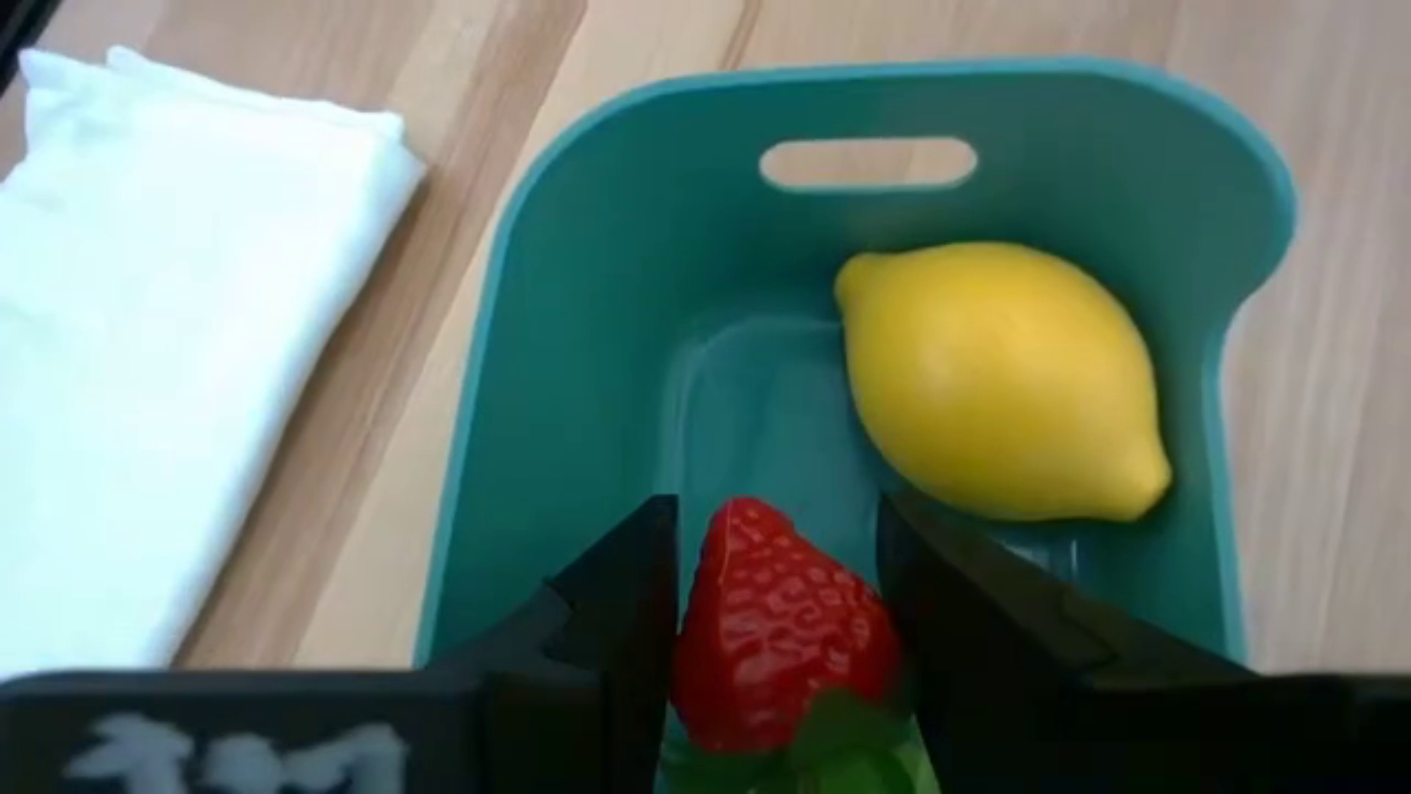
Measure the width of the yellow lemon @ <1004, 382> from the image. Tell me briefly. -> 1.7 inches wide.
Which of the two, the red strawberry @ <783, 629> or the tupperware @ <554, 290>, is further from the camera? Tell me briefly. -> Looks like the tupperware.
